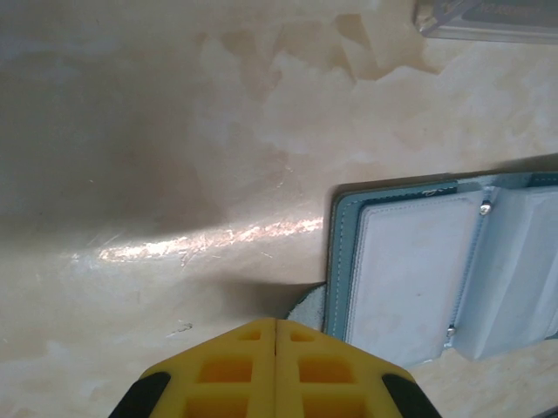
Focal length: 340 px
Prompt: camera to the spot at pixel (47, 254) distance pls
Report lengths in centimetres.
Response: 10.5 cm

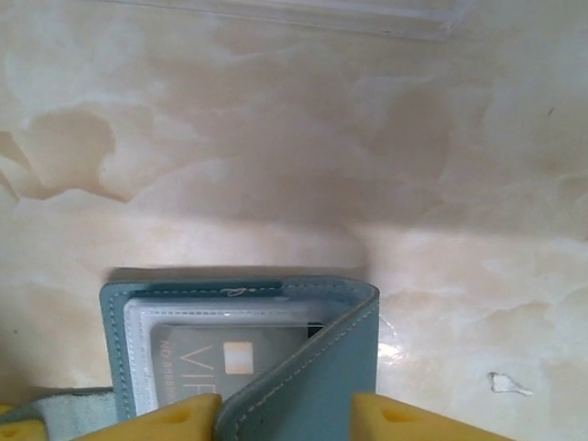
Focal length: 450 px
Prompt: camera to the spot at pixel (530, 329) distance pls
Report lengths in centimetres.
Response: 14.3 cm

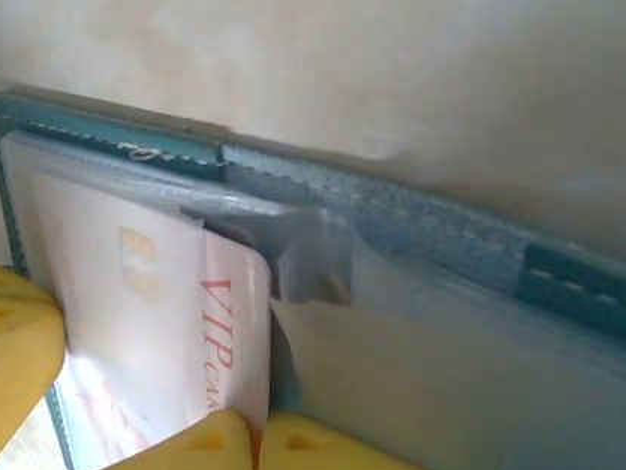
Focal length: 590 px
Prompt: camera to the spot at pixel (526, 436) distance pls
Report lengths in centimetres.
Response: 7.6 cm

